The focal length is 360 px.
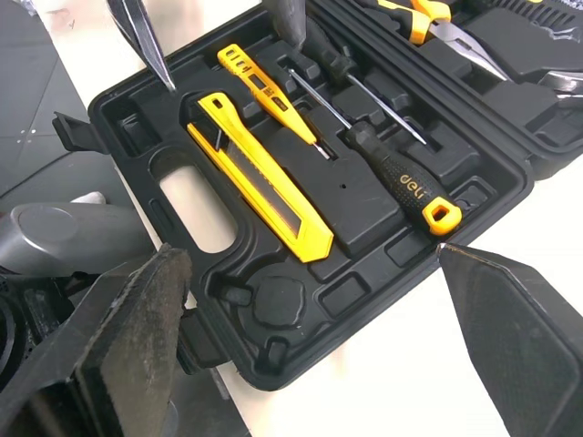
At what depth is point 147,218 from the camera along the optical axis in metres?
0.216

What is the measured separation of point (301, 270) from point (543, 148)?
0.156 m

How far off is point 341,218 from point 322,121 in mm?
71

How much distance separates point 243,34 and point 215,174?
0.424ft

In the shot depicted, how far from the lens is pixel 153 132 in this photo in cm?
24.8

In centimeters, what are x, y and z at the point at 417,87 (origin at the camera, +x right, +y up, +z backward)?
(8.2, 8.4, -23.4)

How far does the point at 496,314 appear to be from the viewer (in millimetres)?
74

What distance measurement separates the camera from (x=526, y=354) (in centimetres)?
6.5

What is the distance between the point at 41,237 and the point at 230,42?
273 millimetres

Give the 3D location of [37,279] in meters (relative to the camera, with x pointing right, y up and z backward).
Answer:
(-0.247, -0.062, -0.345)

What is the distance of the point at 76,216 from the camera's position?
16.05 inches

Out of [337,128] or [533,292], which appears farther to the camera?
[337,128]

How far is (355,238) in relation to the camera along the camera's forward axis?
199mm

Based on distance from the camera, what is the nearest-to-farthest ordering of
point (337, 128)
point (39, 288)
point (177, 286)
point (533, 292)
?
point (533, 292), point (177, 286), point (337, 128), point (39, 288)

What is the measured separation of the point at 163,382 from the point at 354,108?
204mm

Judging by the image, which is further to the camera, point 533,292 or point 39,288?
point 39,288

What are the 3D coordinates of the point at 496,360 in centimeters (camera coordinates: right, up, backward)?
(4.3, -3.1, -7.5)

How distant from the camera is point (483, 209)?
0.649 ft

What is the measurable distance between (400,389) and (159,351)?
15.1 centimetres

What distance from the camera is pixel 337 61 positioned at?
0.819 ft

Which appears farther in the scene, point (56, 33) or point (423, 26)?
point (56, 33)

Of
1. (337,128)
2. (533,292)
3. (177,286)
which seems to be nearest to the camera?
(533,292)

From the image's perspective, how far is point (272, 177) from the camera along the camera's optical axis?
21.1cm
